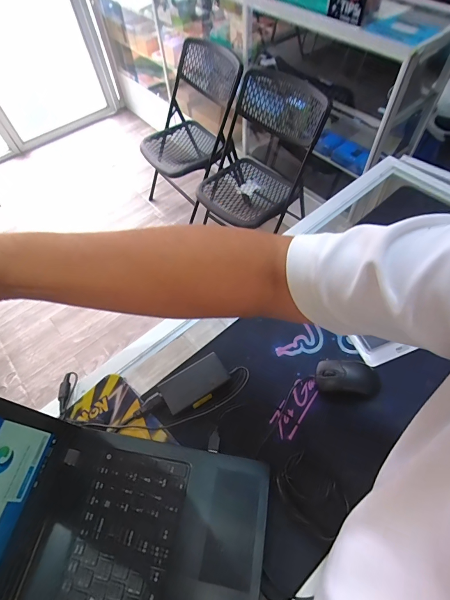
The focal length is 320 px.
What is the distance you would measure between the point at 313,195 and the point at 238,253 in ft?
5.787

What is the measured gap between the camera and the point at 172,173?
1.874m

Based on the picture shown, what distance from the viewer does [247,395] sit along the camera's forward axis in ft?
1.545

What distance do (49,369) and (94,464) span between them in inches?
54.09

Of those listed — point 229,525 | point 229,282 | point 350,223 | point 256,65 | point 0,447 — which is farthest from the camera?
point 256,65

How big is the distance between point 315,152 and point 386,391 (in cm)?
160.2

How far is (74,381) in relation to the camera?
19.36 inches

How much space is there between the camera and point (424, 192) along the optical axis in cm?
76.8

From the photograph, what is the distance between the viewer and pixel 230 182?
5.995ft

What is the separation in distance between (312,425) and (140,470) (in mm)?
232

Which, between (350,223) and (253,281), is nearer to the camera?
(253,281)

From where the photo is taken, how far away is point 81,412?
0.468m

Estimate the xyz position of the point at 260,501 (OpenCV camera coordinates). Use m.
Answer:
(0.041, 0.237, 0.379)

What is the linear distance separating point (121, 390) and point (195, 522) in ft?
0.668

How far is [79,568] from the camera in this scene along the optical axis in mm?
351

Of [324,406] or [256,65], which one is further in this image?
[256,65]

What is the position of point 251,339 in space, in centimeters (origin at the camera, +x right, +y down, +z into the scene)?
(4.2, 6.3, 51.7)

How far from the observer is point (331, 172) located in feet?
6.264

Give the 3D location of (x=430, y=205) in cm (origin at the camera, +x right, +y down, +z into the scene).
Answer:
(48.1, -22.2, 75.9)

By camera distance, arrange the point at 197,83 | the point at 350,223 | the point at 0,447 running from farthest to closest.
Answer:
the point at 197,83 → the point at 350,223 → the point at 0,447

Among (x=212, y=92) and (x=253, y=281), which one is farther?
(x=212, y=92)

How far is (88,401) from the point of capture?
477 millimetres
